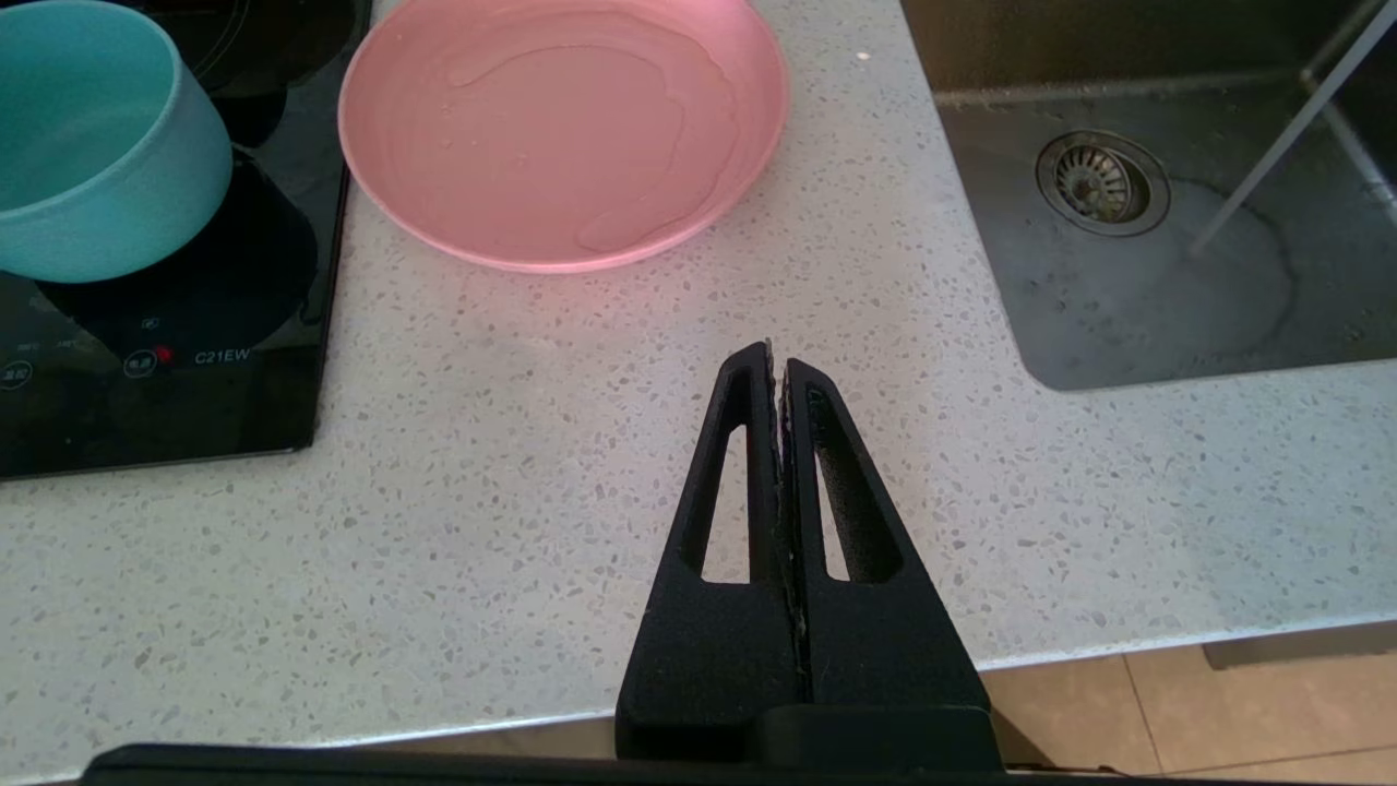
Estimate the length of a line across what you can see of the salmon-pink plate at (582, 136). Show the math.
Physical size ≈ 19.5 cm
Edges: (341, 136), (778, 136)
Size in pixels = 778 - 341 = 437 px
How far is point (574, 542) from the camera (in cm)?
26.8
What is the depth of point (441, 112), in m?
0.35
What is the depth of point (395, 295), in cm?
31.4
